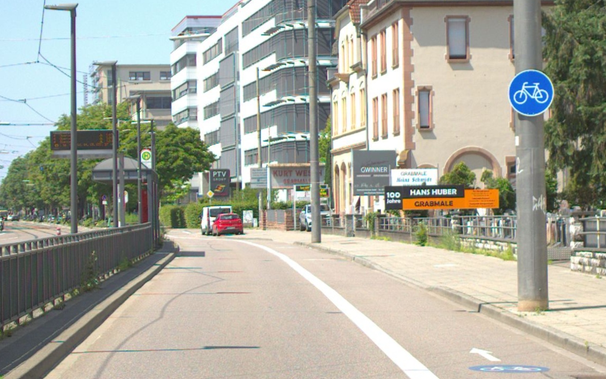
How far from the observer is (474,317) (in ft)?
83.1

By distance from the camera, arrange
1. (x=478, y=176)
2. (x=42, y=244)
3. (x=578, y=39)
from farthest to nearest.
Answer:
(x=478, y=176), (x=578, y=39), (x=42, y=244)

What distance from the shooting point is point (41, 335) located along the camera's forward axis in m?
19.6

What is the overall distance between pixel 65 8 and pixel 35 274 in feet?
32.2

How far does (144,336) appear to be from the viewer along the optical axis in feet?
70.4

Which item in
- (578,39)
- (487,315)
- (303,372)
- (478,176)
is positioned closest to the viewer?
(303,372)

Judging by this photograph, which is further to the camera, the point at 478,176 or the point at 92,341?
the point at 478,176

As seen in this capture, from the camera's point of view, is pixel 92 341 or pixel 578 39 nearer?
pixel 92 341

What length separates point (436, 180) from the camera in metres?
78.8

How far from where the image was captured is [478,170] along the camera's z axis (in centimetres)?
7728

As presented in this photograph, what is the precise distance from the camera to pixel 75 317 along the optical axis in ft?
74.6

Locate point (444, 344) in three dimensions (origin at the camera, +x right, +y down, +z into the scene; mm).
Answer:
(1580, 1716, 20326)

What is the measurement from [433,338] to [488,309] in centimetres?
552

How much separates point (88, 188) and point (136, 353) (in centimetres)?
1154

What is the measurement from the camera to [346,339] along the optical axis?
21.0 metres

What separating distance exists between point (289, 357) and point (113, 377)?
271 cm

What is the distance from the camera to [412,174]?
259 ft

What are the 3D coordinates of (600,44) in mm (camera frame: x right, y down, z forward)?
(7902, -3814, 48584)

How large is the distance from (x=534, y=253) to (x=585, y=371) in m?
24.9

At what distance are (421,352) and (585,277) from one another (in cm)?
1466

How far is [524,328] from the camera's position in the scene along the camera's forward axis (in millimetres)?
23182

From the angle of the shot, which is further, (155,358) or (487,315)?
(487,315)

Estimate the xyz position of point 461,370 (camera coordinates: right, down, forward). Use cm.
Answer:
(150, 170, 1726)
